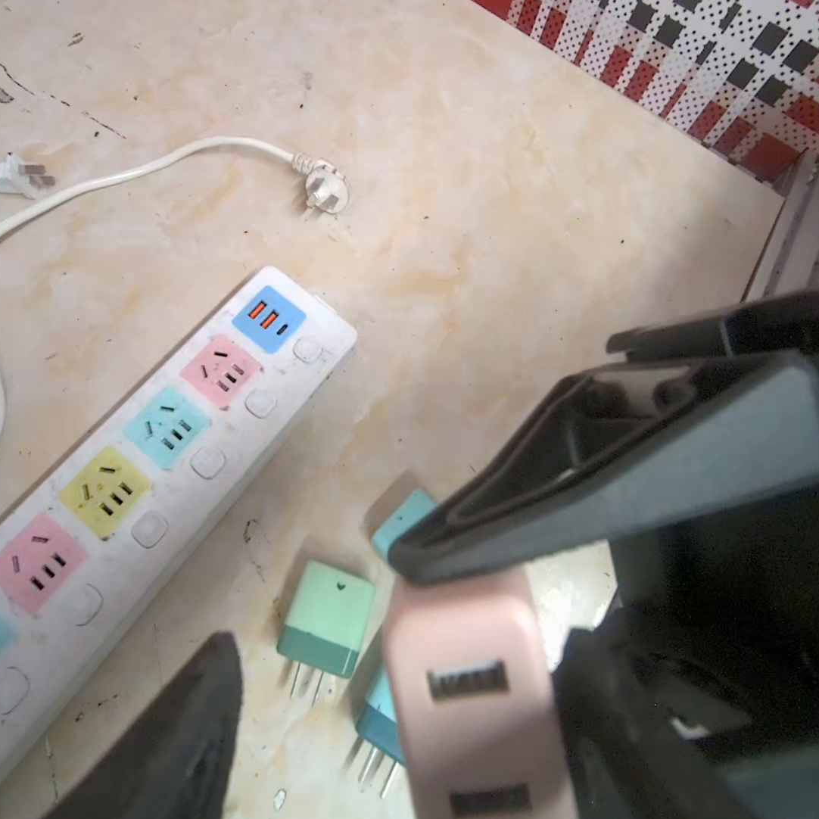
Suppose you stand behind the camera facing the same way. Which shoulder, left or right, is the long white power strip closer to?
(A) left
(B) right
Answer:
(A) left
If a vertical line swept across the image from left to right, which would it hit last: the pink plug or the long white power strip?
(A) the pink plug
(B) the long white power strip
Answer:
(A) the pink plug
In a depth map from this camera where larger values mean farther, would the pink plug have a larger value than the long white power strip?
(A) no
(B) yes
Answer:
(A) no
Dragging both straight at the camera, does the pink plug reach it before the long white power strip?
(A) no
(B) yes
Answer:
(B) yes
